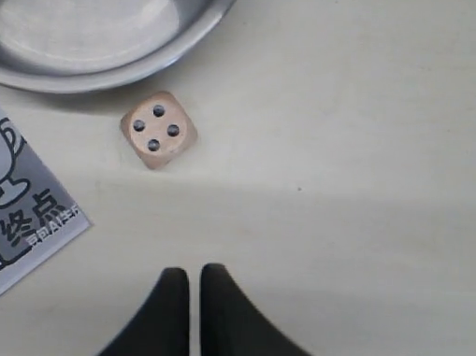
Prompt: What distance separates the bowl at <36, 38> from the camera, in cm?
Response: That's 24.0 centimeters.

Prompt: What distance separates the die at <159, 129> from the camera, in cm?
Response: That's 21.4 centimeters.

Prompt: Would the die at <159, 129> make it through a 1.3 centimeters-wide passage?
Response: no

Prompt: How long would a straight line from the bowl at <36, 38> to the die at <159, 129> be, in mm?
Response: That's roughly 85 millimeters.

